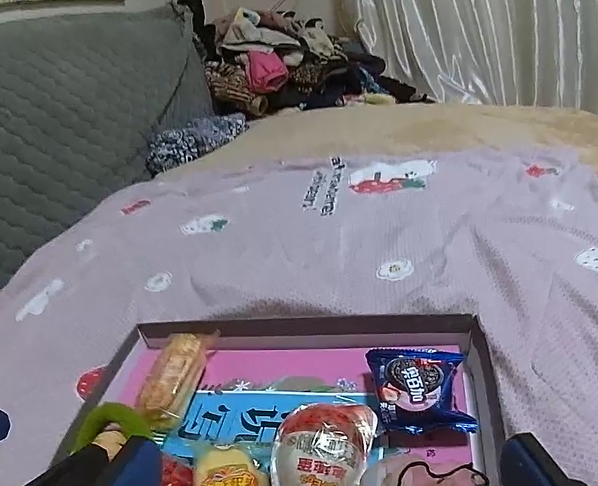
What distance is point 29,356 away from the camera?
0.398m

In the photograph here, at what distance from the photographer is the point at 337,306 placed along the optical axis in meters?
0.365

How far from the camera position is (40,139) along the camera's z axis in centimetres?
80.7

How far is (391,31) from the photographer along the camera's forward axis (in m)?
2.092

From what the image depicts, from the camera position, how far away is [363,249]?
0.449 meters

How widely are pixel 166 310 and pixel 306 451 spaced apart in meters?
0.272

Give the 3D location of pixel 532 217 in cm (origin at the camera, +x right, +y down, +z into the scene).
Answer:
(28.6, -4.2, 45.3)

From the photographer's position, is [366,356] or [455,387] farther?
[366,356]

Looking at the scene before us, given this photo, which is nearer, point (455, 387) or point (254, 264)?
point (455, 387)

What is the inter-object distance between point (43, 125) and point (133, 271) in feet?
1.949

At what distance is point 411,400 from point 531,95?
249.7 cm

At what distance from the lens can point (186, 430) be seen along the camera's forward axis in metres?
0.281

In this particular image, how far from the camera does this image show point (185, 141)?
1143 millimetres

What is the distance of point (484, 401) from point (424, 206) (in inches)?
13.02

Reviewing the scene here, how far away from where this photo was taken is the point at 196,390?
0.316 metres

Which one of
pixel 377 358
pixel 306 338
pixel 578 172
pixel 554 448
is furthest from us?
pixel 578 172

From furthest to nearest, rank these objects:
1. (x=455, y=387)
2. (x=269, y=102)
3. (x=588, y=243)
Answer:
(x=269, y=102), (x=588, y=243), (x=455, y=387)

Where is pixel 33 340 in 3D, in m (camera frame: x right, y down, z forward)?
(-0.332, 0.103, 0.424)

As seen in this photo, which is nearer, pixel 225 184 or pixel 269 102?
pixel 225 184

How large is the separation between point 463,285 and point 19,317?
0.562 m

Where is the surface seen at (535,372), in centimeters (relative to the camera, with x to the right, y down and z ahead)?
(17.4, 9.0, 25.7)

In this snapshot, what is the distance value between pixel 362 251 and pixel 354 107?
3.741 ft

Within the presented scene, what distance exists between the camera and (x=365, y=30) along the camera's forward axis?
214.7 cm
